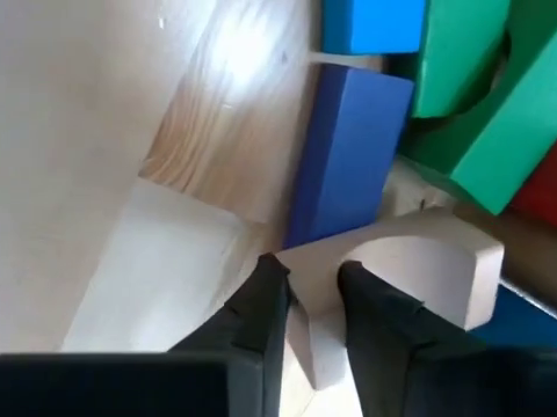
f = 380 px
lens-to-pale arch at column 427, row 272 distance:
12 centimetres
the spot at pixel column 461, row 334 depth from viewpoint:
6 centimetres
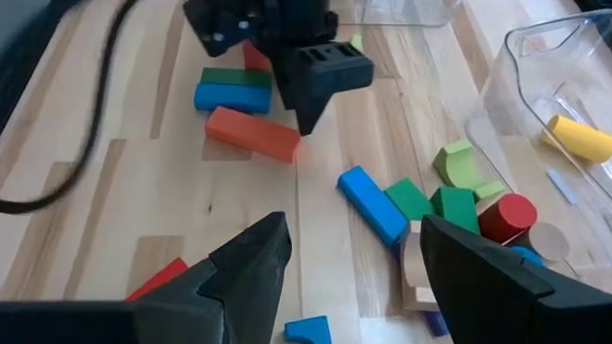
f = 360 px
lens-to-red bar at column 251, row 133 distance:
34 centimetres
the spot at pixel column 47, row 140 depth from viewpoint:
34 centimetres
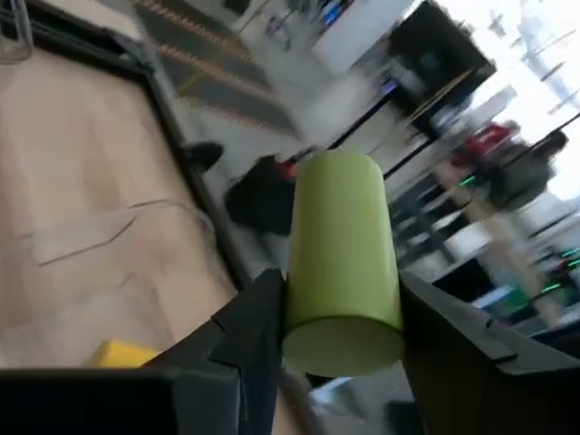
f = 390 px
lens-to-lime cylinder at column 341, row 261 distance:
9 centimetres
the spot at pixel column 103, row 330 depth from viewpoint:
32 centimetres
